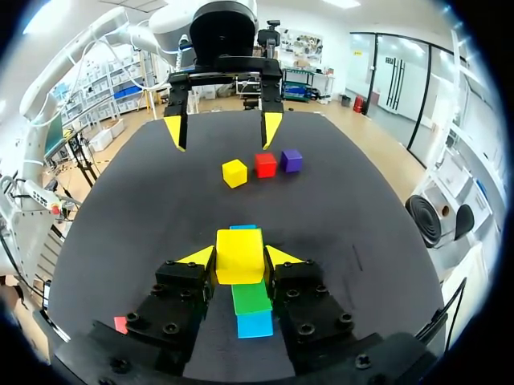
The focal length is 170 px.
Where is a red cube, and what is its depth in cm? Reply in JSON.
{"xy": [265, 160], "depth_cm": 28.2}
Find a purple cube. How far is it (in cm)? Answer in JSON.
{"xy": [291, 158], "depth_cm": 28.9}
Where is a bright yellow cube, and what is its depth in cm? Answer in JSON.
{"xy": [239, 249], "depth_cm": 10.4}
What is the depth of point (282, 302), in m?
0.061
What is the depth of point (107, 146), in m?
2.136
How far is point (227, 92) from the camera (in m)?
3.471
